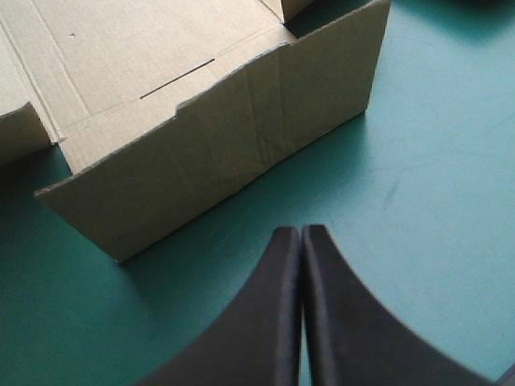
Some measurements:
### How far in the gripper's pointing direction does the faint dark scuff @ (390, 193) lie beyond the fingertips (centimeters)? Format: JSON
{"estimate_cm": 14.8}

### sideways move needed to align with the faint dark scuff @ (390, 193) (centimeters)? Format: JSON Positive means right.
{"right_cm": 5.7}

